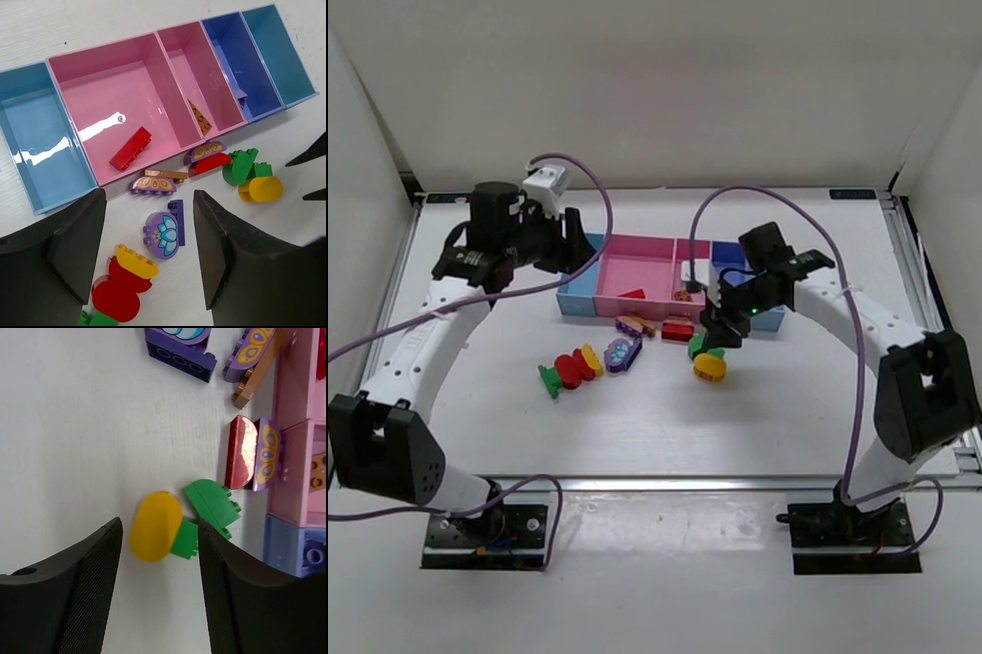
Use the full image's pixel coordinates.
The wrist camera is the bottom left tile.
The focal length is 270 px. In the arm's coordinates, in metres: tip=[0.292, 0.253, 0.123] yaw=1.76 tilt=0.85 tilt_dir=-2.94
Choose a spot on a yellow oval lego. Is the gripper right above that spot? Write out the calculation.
Yellow oval lego: at (155, 526)
Spot straight below the gripper: (164, 510)
Error right in the picture ≈ -0.008 m
Error up in the picture ≈ -0.014 m
Picture right, in the arm's axes = (cos(yaw), sin(yaw)) = (cos(1.76), sin(1.76)) = (-0.188, 0.982)
Picture up, in the arm's axes = (-sin(yaw), cos(yaw)) = (-0.982, -0.188)
Move = error right × picture right + error up × picture up = -0.008 × (-0.188, 0.982) + (-0.014) × (-0.982, -0.188) = (0.015, -0.005) m
Goal = tip + move = (0.292, 0.253) + (0.015, -0.005) = (0.307, 0.248) m
Length of the move = √(0.015² + (-0.005)²) = 0.016 m
Lined up (within 0.02 m)? 0.016 < 0.02, so yes
